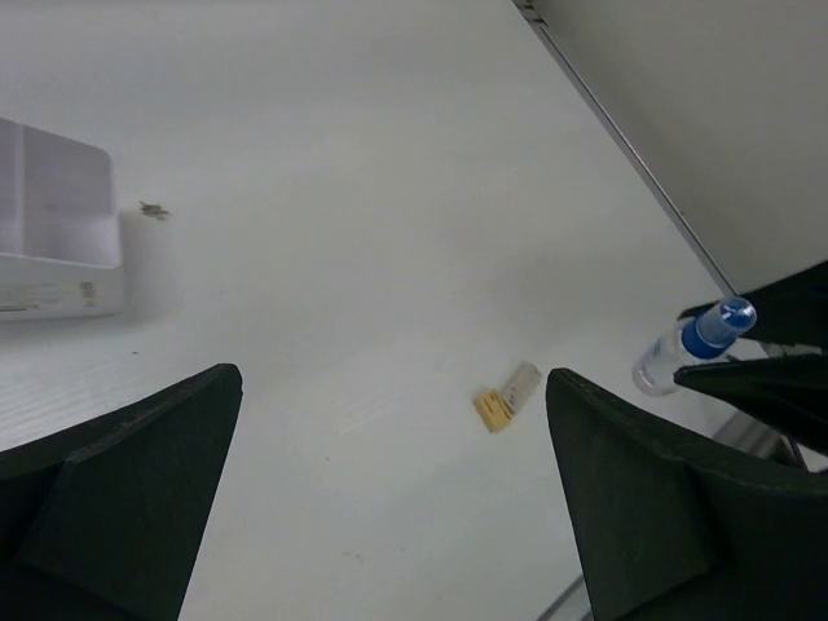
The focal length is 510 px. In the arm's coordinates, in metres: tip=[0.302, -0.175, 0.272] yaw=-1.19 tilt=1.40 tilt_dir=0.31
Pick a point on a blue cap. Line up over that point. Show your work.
Blue cap: at (714, 330)
Going straight down, the gripper lands at: (259, 500)
Error right in the picture ≈ 0.172 m
Error up in the picture ≈ 0.055 m
Picture right, in the arm's axes = (cos(yaw), sin(yaw)) = (cos(-1.19), sin(-1.19)) = (0.372, -0.928)
Picture up, in the arm's axes = (-sin(yaw), cos(yaw)) = (0.928, 0.372)
Move = error right × picture right + error up × picture up = 0.172 × (0.372, -0.928) + 0.055 × (0.928, 0.372) = (0.115, -0.139) m
Target = tip + move = (0.302, -0.175) + (0.115, -0.139) = (0.417, -0.314) m
Distance to move = √(0.115² + (-0.139)²) = 0.180 m
Lined up before the move (within 0.02 m)? 0.180 ≥ 0.02, so no
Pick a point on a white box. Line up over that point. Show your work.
White box: at (61, 271)
Going straight down, the gripper lands at: (259, 500)
Error right in the picture ≈ -0.141 m
Error up in the picture ≈ 0.107 m
Picture right, in the arm's axes = (cos(yaw), sin(yaw)) = (cos(-1.19), sin(-1.19)) = (0.372, -0.928)
Picture up, in the arm's axes = (-sin(yaw), cos(yaw)) = (0.928, 0.372)
Move = error right × picture right + error up × picture up = -0.141 × (0.372, -0.928) + 0.107 × (0.928, 0.372) = (0.047, 0.171) m
Target = tip + move = (0.302, -0.175) + (0.047, 0.171) = (0.349, -0.004) m
Distance to move = √(0.047² + 0.171²) = 0.177 m
Lined up before the move (within 0.02 m)? 0.177 ≥ 0.02, so no
